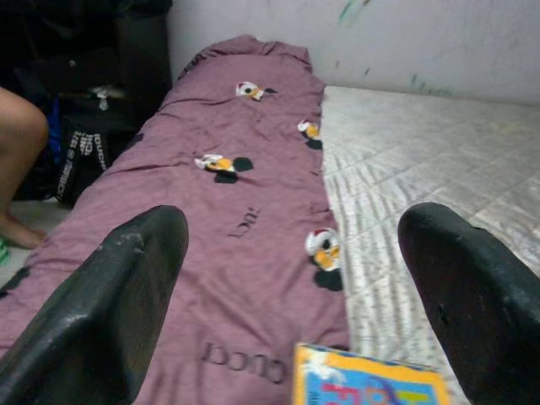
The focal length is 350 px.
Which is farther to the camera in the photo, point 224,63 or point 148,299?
point 224,63

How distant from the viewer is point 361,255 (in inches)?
23.13

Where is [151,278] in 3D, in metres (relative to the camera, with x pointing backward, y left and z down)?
(-0.076, 0.026, 0.016)

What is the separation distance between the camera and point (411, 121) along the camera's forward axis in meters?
1.09

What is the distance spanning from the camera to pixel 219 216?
620mm

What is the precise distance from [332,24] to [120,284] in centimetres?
135.5

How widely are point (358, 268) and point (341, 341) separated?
0.15 metres

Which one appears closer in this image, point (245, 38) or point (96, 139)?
point (96, 139)

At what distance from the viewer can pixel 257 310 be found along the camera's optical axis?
1.435 ft

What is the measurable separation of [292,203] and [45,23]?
2.833 ft

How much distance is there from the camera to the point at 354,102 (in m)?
1.19

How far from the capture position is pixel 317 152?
2.809ft

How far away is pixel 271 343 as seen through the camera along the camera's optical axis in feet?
1.26

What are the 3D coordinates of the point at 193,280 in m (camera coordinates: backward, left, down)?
(-0.482, 0.109, 0.108)

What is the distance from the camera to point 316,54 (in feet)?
4.21

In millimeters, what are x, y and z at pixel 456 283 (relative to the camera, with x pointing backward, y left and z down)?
(-73, -39, 17)

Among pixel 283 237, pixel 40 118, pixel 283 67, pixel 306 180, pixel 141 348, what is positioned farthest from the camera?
pixel 283 67

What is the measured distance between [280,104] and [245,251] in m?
0.63

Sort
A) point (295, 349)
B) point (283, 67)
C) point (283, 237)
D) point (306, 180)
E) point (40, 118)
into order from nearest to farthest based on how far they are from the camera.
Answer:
point (295, 349) < point (283, 237) < point (306, 180) < point (40, 118) < point (283, 67)

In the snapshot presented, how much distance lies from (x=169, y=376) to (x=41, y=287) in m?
0.27

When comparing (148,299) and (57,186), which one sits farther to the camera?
(57,186)

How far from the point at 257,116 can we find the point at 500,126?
80.0cm

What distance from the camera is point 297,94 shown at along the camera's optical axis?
109.4 cm
